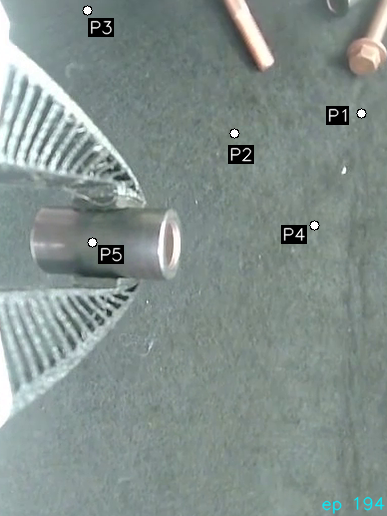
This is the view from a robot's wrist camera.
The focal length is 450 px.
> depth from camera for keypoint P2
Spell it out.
Twenty-four centimetres.
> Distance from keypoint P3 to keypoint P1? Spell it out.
Sixteen centimetres.
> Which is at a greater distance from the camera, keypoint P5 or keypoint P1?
Keypoint P1.
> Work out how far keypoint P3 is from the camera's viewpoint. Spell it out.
Twenty-three centimetres.
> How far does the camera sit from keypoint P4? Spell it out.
Twenty-five centimetres.
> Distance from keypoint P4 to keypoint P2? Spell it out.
Seven centimetres.
